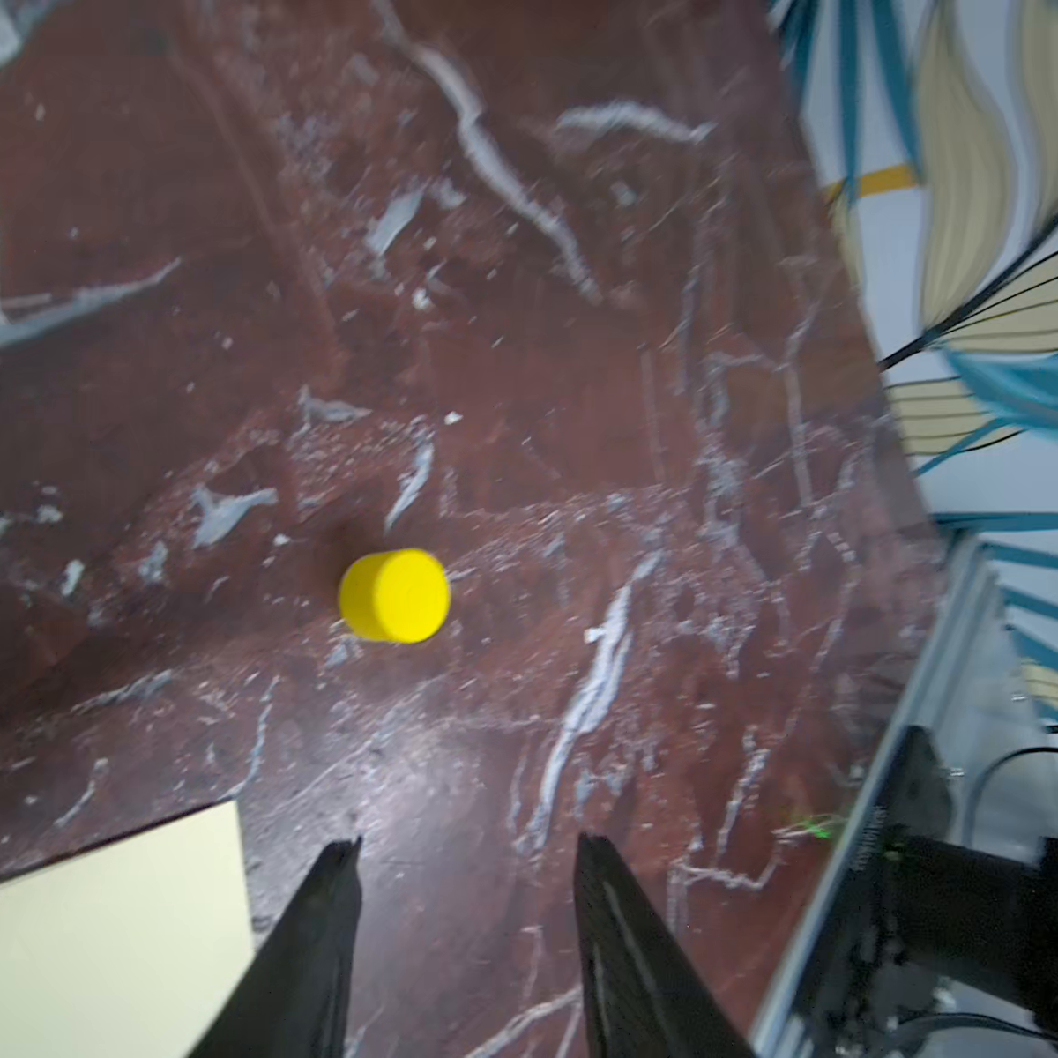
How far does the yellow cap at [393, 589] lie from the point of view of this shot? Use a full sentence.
The depth of the yellow cap at [393, 589] is 16.7 cm.
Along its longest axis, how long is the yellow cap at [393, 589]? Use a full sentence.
The longest visible dimension of the yellow cap at [393, 589] is 3.3 cm.
